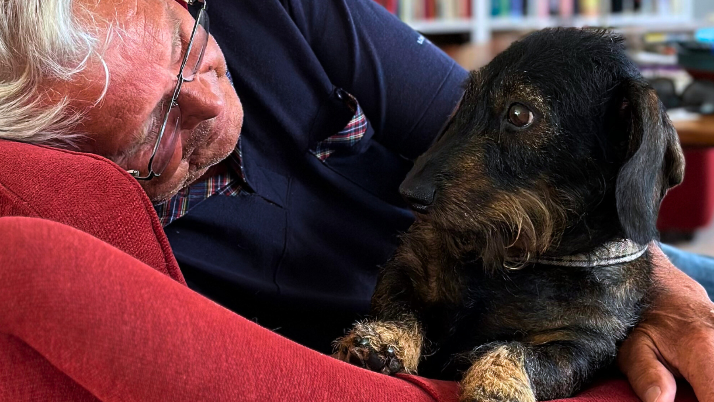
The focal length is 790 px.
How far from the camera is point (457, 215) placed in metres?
1.11

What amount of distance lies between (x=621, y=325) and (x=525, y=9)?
4.06 metres

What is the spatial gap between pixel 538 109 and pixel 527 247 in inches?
8.0

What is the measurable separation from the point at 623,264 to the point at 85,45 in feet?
2.90

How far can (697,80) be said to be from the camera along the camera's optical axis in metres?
2.75

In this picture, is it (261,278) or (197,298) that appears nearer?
(197,298)

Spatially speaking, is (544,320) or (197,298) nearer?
(197,298)

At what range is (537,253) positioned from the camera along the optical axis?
3.84 feet

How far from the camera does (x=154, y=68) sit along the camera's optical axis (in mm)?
1266

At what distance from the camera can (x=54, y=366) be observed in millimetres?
799

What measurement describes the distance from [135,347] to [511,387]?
46 centimetres

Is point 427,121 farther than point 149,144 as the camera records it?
Yes

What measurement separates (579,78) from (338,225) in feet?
1.91

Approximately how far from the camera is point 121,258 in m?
0.80

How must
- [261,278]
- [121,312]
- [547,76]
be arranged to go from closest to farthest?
[121,312]
[547,76]
[261,278]

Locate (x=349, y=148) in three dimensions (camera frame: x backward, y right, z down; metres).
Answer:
(-1.55, -0.01, -0.10)

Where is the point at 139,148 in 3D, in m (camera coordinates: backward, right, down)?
(-1.33, -0.37, -0.09)

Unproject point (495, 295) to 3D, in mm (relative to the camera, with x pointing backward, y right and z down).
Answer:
(-1202, 210, 144)

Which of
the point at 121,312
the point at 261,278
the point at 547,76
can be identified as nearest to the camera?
the point at 121,312

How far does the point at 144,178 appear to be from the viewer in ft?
4.44

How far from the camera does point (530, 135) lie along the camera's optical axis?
1149 mm

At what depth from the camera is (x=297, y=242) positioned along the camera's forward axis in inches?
59.1

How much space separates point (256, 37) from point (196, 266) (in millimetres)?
456
